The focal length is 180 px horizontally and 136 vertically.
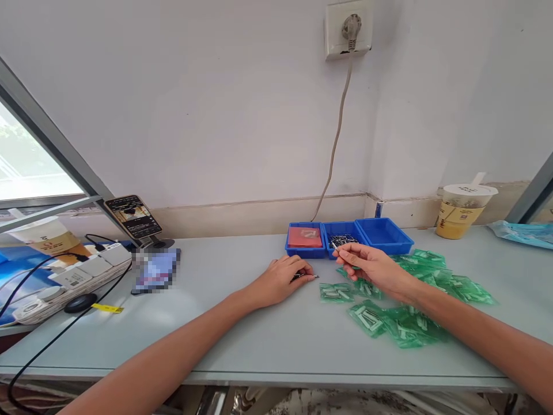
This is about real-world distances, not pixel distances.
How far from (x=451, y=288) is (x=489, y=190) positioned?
296 mm

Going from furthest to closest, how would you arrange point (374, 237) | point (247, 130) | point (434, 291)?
1. point (247, 130)
2. point (374, 237)
3. point (434, 291)

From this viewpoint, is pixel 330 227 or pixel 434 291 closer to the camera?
pixel 434 291

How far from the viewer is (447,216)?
1.388 ft

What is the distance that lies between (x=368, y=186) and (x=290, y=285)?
440mm

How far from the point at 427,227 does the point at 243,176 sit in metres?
0.611

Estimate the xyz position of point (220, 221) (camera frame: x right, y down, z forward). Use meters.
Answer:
(-0.206, 0.068, 0.694)

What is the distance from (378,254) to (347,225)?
0.228 m

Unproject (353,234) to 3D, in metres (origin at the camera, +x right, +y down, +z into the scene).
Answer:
(0.224, 0.106, 0.509)

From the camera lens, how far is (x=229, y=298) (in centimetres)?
31.9

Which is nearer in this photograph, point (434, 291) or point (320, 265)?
point (434, 291)

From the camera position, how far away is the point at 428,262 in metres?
0.371

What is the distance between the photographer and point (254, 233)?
697mm

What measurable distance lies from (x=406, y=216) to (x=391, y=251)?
173 millimetres

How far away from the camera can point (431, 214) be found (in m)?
0.492

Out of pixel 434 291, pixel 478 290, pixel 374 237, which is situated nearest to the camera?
pixel 434 291

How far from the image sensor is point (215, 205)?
66.0 cm

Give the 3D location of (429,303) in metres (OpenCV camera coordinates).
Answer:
(0.222, 0.185, 0.245)

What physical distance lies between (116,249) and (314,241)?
0.513 meters

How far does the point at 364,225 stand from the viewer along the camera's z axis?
52.3 cm

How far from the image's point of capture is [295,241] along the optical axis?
0.452 m

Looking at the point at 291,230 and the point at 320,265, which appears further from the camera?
the point at 291,230

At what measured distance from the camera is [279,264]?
379 mm
